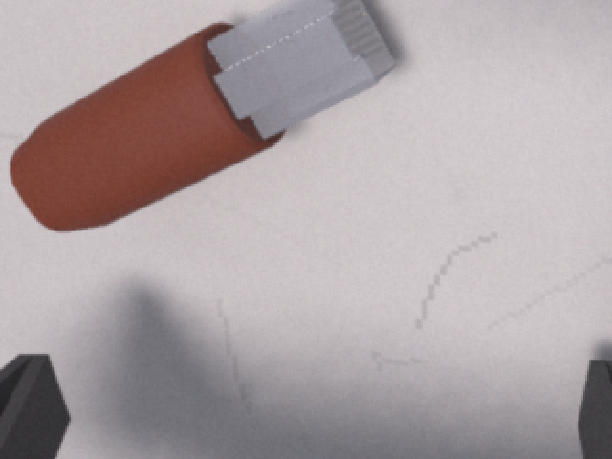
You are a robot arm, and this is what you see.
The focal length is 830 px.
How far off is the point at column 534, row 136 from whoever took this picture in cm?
8.8cm
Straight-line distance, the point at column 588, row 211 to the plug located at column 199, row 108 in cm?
4.3cm
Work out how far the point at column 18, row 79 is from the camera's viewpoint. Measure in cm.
11.0cm
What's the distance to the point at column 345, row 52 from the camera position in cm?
7.8cm
